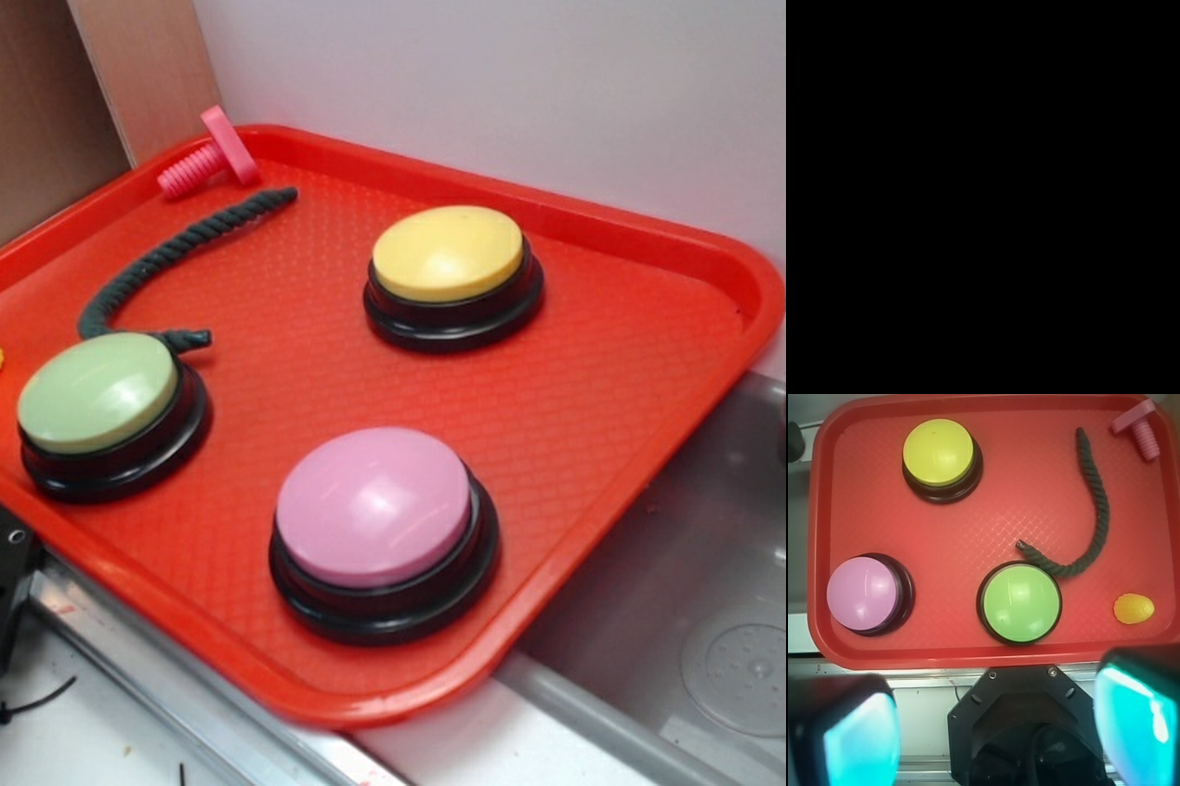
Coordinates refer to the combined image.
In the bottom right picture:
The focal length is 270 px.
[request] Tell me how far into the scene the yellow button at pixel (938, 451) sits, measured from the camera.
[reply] The yellow button at pixel (938, 451) sits about 0.255 m away.
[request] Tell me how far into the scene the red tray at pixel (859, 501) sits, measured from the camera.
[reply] The red tray at pixel (859, 501) sits about 0.288 m away.
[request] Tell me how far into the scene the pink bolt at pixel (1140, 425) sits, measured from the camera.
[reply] The pink bolt at pixel (1140, 425) sits about 0.277 m away.
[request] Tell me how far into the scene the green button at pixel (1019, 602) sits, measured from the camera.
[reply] The green button at pixel (1019, 602) sits about 0.251 m away.
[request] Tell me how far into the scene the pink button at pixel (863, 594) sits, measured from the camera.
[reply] The pink button at pixel (863, 594) sits about 0.244 m away.
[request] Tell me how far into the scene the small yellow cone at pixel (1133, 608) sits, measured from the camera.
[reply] The small yellow cone at pixel (1133, 608) sits about 0.265 m away.
